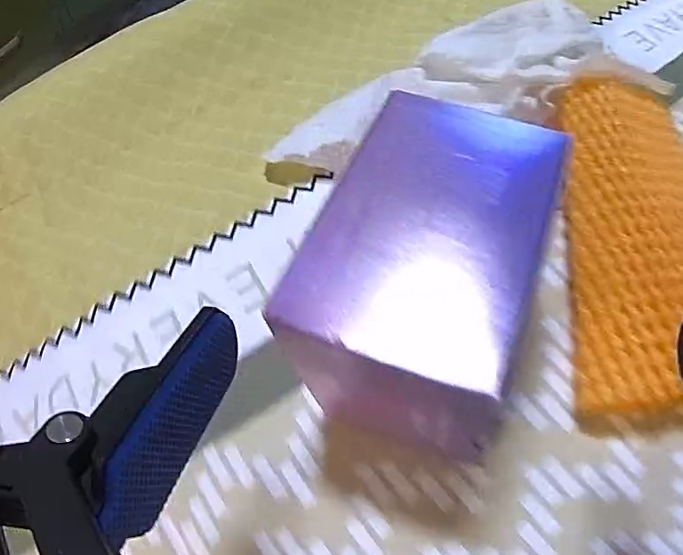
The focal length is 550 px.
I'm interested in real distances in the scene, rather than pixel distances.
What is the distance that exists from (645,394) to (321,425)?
0.337ft

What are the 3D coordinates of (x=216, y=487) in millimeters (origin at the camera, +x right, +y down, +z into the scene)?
(-44, 71, 172)

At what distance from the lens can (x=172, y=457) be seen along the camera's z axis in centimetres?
9.5

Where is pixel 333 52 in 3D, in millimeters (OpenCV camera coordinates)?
(-7, -113, 262)

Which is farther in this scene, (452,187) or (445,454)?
(445,454)

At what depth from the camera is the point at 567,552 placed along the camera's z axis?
5.76 inches

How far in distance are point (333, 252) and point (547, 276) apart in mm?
105

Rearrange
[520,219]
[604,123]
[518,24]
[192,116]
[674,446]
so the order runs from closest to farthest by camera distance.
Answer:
[520,219] → [674,446] → [604,123] → [518,24] → [192,116]

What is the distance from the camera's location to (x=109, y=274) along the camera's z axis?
217 mm

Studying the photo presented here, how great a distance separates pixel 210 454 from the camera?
7.03 inches

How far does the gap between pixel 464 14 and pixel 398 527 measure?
25.7 cm

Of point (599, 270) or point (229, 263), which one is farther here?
point (229, 263)

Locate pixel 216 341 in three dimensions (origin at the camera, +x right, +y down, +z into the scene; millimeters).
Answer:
(-26, 14, 113)

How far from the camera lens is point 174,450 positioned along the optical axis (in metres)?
0.095

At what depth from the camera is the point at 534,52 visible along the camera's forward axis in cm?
21.0

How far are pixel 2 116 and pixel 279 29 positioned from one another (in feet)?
0.540

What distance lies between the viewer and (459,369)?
0.106 m

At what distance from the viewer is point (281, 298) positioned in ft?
0.392

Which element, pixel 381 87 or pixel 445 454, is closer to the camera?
pixel 445 454

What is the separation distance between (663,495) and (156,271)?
20.3cm

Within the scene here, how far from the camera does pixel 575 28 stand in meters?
0.217

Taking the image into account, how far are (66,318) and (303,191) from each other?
4.58 inches

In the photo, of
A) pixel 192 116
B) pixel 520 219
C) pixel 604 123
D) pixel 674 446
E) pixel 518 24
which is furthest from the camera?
pixel 192 116
